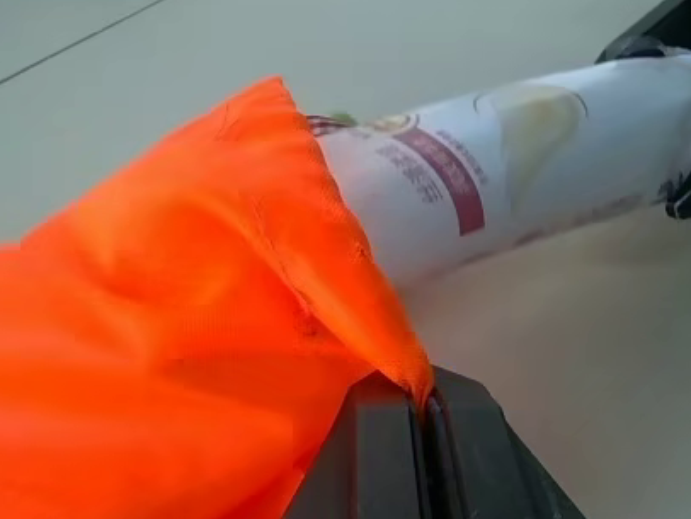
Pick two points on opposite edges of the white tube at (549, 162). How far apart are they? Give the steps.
Actual span ≈ 3.8 cm
Edges: (528, 80), (567, 228)
Span in pixels = √((567 − 528)² + (228 − 80)²) = 153 px
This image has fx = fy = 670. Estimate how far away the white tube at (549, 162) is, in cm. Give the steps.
Distance = focal length × actual span / span in pixels = 670 × 3.8 / 153 = 16.6 cm
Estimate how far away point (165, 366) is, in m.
0.126
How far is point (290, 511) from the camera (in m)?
0.068
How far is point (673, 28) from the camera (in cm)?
20.1
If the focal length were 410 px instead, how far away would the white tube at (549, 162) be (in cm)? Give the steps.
Distance = focal length × actual span / span in pixels = 410 × 3.8 / 153 = 10.2 cm
